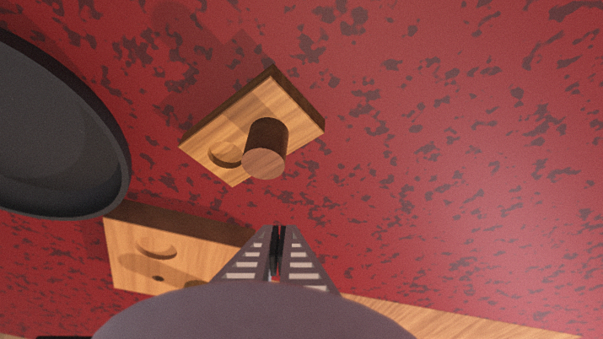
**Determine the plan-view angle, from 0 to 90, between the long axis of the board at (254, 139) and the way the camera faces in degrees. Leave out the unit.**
47

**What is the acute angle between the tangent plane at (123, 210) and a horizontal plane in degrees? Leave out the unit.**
90

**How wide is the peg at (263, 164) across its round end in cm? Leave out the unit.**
1.8

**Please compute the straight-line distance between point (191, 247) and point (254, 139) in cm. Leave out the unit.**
11.1

